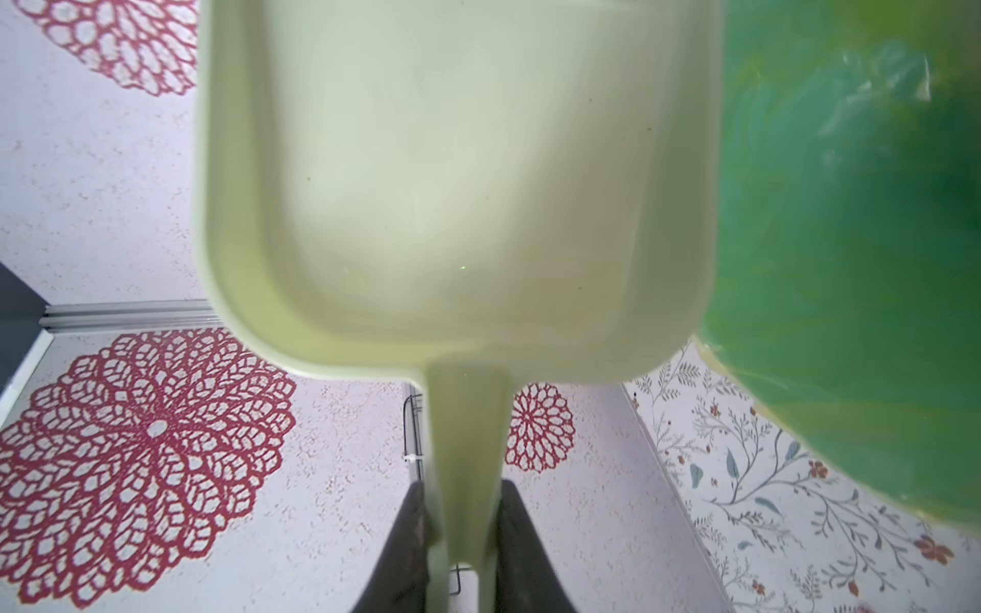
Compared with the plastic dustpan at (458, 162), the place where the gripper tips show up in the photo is lower.
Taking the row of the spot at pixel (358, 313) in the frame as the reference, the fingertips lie below it.
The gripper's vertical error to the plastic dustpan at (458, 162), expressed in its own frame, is 78 mm up.
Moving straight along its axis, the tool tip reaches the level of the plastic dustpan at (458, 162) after 42 mm.
